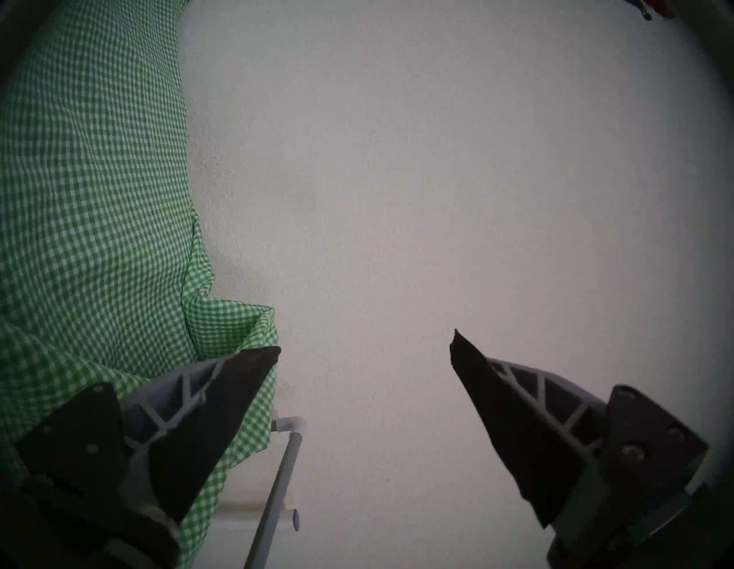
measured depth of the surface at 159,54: 198 mm
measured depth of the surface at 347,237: 329 mm
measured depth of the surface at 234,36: 291 mm
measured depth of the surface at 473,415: 360 mm
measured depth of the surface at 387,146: 320 mm
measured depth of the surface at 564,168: 334 mm
